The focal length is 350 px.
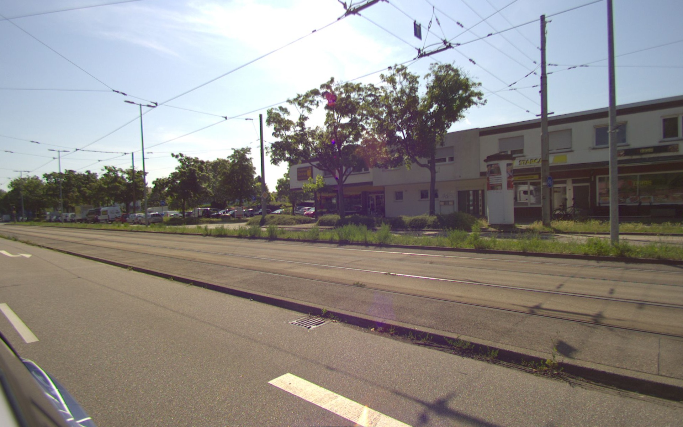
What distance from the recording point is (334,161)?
27024 millimetres

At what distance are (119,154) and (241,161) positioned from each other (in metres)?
23.2

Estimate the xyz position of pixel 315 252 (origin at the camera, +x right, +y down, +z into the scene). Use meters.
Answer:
(-0.71, 1.34, 12.19)

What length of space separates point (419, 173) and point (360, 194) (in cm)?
845

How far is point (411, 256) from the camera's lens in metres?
10.3

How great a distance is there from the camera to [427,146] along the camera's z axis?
74.8 feet

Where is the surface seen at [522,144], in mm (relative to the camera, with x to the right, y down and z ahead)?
(13346, -4733, 25420)

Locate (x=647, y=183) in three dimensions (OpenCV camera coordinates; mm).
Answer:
(19734, -1756, 22485)

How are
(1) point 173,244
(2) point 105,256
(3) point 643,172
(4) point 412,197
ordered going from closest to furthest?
(2) point 105,256, (1) point 173,244, (3) point 643,172, (4) point 412,197

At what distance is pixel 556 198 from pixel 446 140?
9672 mm

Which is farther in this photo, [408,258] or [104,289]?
[408,258]

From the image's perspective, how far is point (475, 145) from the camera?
2743 centimetres

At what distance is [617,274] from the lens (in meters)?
6.96

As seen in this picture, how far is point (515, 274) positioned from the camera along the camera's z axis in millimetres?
7127

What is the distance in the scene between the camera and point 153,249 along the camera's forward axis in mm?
15163

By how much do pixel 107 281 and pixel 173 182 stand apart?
42.6 m

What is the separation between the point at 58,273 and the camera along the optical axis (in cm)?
987

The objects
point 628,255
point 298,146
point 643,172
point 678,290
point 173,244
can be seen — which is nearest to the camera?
point 678,290

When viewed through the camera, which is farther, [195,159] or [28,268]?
[195,159]

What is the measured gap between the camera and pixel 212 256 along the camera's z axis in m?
11.9

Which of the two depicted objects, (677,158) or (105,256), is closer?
(105,256)

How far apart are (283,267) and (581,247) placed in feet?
25.3

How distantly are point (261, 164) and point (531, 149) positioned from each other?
2297 cm
